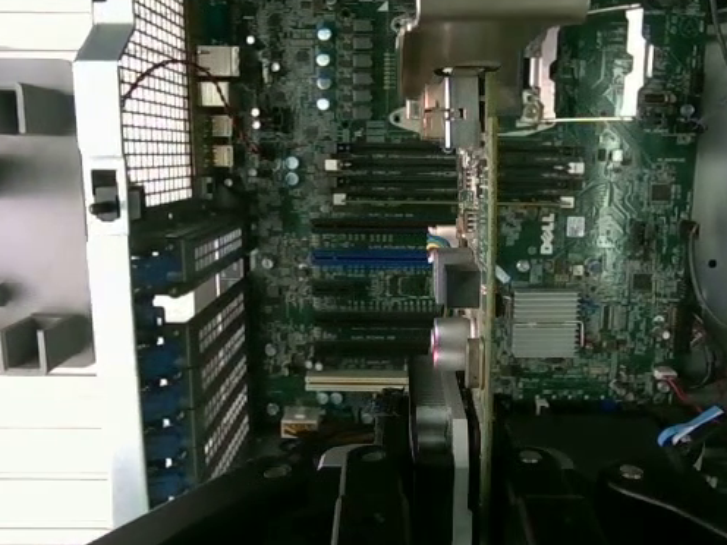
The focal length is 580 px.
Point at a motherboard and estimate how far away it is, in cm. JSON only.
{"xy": [299, 15], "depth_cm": 35.1}
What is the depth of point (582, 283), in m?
0.38
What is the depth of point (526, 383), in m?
0.39
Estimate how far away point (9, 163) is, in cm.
37.8
